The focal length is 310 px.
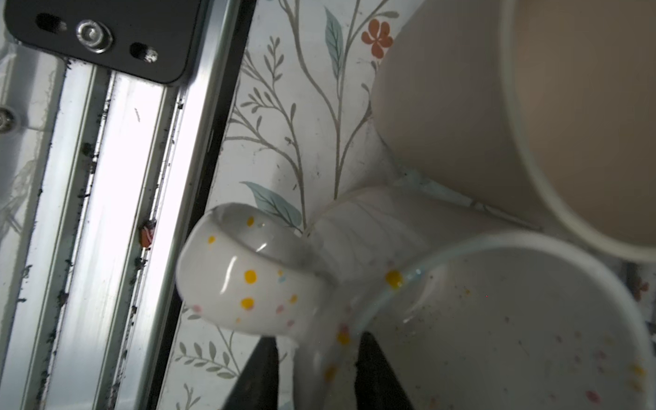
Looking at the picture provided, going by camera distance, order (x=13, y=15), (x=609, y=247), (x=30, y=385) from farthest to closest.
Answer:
1. (x=30, y=385)
2. (x=13, y=15)
3. (x=609, y=247)

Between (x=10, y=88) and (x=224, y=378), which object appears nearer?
(x=10, y=88)

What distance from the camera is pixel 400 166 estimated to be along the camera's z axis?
0.530 ft

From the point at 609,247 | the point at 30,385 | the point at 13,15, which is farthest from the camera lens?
the point at 30,385

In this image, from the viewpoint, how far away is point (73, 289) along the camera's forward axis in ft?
0.477

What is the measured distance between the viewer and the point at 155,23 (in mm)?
123

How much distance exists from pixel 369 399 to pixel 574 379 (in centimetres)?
6.7

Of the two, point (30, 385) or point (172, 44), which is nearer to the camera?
point (172, 44)

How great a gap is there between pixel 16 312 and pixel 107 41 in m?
0.120

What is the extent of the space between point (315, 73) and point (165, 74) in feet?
0.217

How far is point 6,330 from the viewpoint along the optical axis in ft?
0.464

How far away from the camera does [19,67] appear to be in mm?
122

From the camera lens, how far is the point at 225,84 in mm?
141

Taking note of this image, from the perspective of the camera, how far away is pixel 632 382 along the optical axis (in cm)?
8.7

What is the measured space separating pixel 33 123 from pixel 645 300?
343 millimetres

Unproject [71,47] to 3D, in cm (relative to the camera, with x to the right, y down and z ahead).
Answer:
(-10.5, -6.0, 11.9)

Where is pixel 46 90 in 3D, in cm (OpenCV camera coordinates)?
(-12.0, -4.6, 12.5)

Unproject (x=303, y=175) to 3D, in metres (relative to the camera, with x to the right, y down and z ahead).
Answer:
(-0.013, -0.014, 0.154)

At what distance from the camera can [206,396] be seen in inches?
6.53

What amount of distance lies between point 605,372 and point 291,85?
143mm

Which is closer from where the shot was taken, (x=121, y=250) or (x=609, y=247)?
(x=609, y=247)

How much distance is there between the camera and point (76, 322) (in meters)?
0.148
